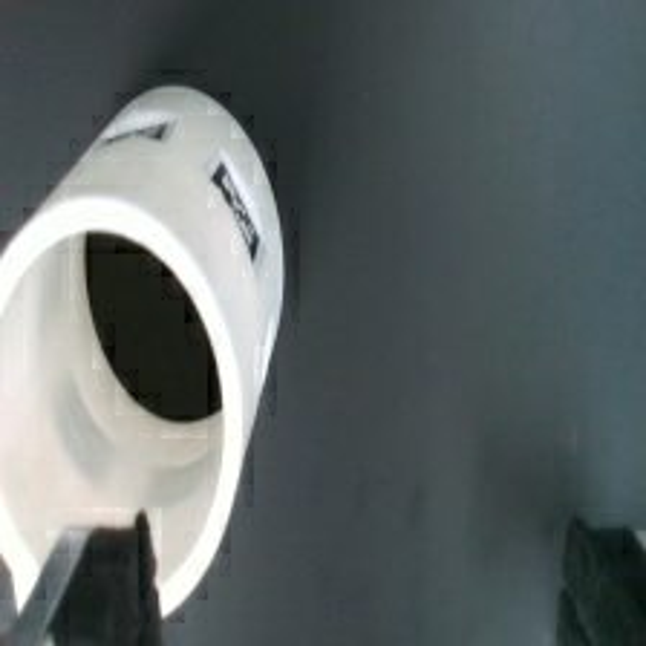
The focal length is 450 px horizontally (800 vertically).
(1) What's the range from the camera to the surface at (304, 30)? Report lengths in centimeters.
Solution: It's 19.4 cm away.
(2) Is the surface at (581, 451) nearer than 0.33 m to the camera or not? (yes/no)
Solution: Yes
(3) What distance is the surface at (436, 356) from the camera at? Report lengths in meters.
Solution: Its depth is about 0.224 m.
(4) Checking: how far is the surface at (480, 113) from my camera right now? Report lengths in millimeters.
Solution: Estimated at 209 mm.
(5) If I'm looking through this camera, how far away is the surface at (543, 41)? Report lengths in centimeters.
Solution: That's 20.9 cm.
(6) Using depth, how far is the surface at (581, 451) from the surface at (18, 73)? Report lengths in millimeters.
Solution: Looks like 282 mm.
